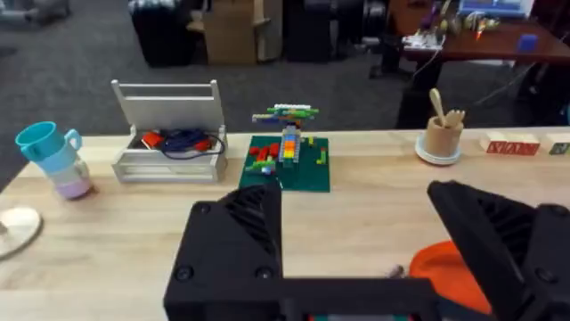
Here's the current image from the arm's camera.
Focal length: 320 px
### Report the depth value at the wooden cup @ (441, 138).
0.583 meters.

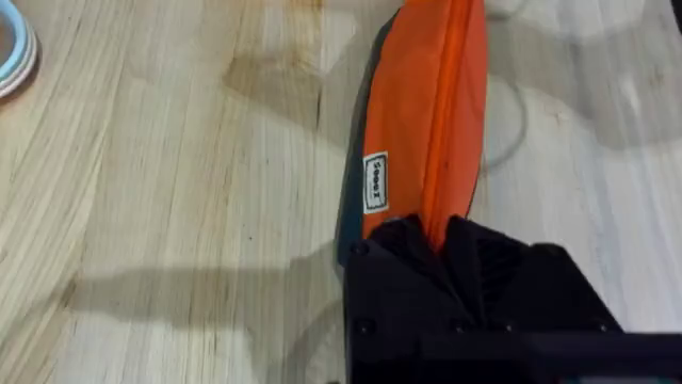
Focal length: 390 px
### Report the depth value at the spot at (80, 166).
0.243 meters.

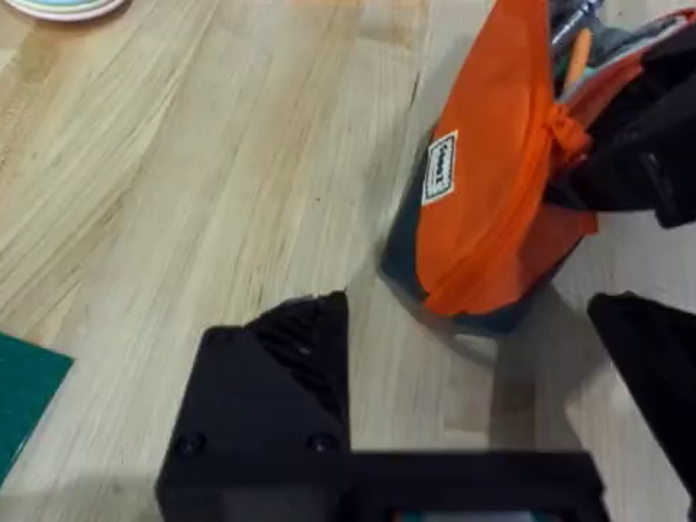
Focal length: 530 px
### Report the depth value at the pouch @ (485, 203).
0.229 meters.

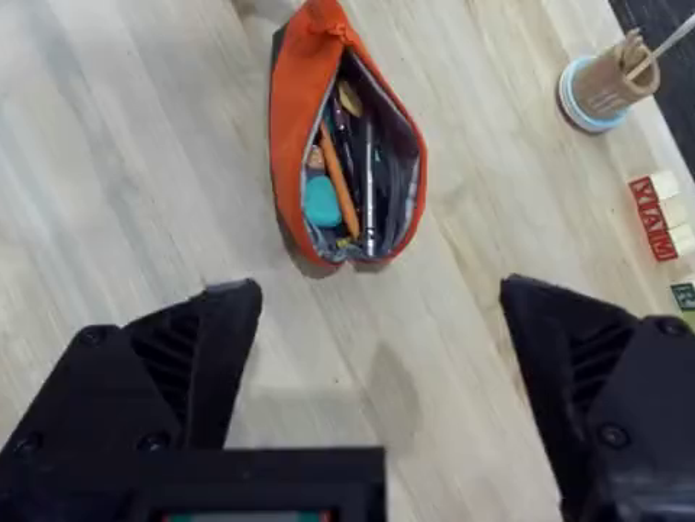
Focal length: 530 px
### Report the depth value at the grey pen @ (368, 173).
0.435 meters.

